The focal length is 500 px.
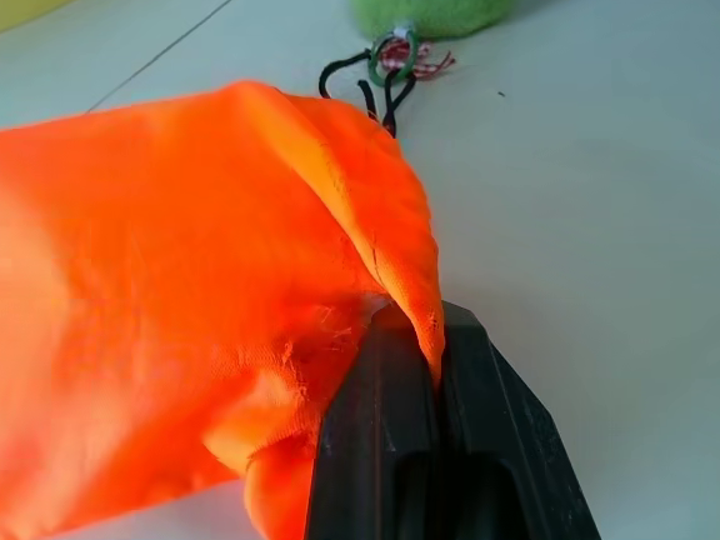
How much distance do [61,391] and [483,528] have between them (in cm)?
9.0

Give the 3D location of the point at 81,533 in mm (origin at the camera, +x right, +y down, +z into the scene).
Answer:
(-66, 63, 117)

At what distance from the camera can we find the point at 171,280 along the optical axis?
0.10 meters

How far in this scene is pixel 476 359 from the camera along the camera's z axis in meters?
0.07

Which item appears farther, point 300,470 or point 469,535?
point 300,470

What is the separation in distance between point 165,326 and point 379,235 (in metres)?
0.05

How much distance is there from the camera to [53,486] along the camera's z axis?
0.11 meters

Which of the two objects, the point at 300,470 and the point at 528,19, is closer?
the point at 300,470

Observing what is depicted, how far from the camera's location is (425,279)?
0.254 ft

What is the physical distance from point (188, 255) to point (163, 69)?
0.18 meters

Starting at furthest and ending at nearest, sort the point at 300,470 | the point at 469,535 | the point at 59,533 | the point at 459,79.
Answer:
the point at 459,79
the point at 59,533
the point at 300,470
the point at 469,535

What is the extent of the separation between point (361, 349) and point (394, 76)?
0.500ft

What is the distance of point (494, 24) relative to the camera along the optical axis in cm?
20.9

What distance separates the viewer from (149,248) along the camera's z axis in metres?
0.10

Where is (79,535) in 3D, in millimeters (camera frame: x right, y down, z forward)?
(-67, 64, 117)

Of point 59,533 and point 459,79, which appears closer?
point 59,533

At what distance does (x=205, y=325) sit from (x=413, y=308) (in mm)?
45

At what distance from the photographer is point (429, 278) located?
0.08 metres

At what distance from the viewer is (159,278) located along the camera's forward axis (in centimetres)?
10.0

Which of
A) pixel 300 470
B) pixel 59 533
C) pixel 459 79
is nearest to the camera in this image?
pixel 300 470

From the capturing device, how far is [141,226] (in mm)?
104

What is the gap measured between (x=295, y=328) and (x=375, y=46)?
0.497 feet

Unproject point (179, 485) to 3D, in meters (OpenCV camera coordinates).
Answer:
(-0.041, 0.049, 0.110)
